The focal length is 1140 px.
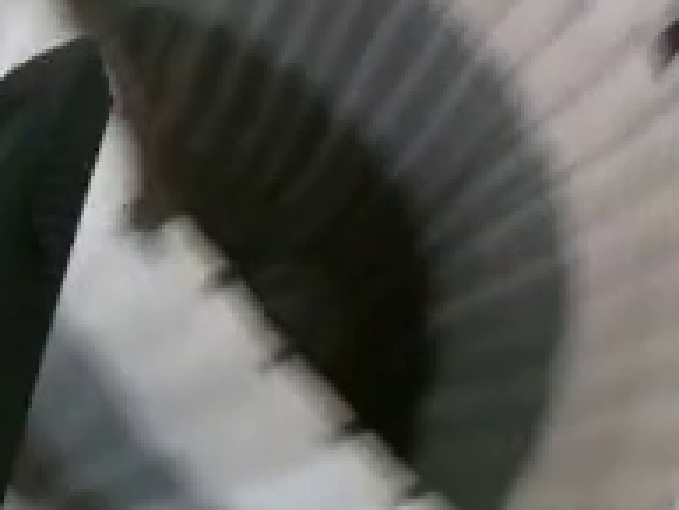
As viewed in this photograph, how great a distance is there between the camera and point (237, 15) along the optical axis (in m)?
0.835

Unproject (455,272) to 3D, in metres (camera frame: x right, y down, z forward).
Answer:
(0.083, 0.011, 0.802)

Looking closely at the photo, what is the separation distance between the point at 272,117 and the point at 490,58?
0.699ft

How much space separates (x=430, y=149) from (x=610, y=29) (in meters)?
0.201

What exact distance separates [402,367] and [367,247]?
96 millimetres

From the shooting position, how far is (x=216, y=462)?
52.8 cm

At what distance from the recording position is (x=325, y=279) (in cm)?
88.6

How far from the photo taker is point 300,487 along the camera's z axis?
489mm

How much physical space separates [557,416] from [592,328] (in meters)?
0.053

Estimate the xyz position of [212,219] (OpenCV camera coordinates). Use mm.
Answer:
(-97, -30, 920)

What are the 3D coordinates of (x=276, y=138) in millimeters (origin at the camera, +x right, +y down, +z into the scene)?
(-46, -91, 878)

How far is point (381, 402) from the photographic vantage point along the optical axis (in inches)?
32.58

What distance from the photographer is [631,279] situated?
630 millimetres

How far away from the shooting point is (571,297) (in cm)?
67.7

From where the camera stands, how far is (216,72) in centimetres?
86.9

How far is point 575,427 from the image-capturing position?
61.7 centimetres
